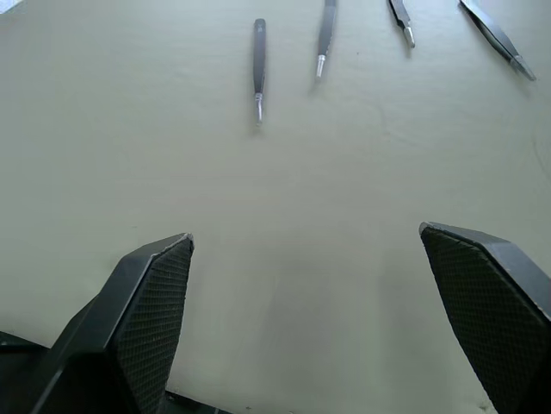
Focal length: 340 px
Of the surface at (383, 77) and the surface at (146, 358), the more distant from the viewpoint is the surface at (383, 77).
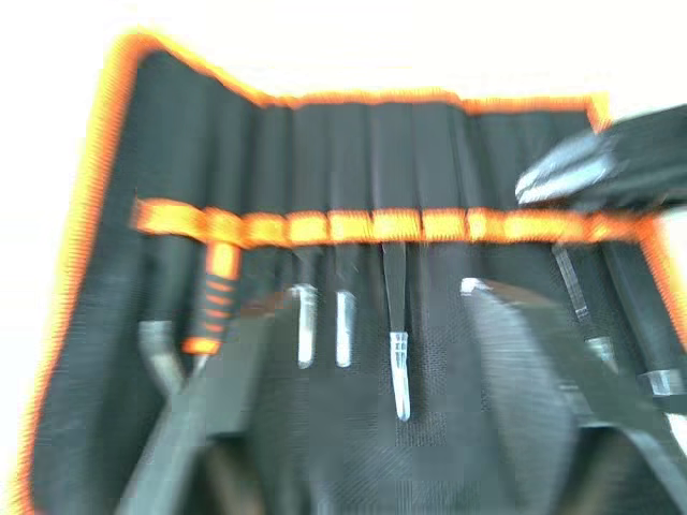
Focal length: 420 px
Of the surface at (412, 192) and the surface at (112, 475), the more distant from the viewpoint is the surface at (412, 192).
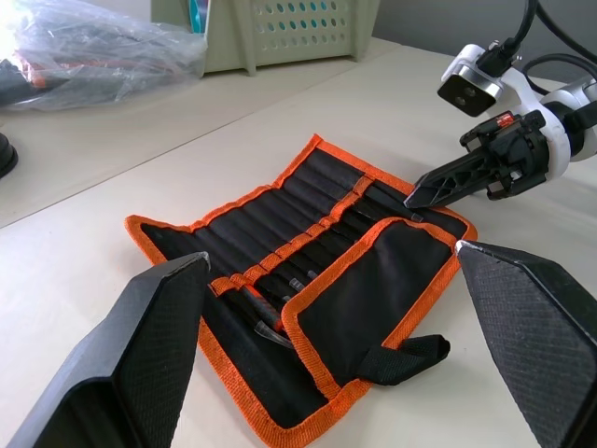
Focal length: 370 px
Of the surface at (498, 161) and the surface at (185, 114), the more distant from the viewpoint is the surface at (185, 114).
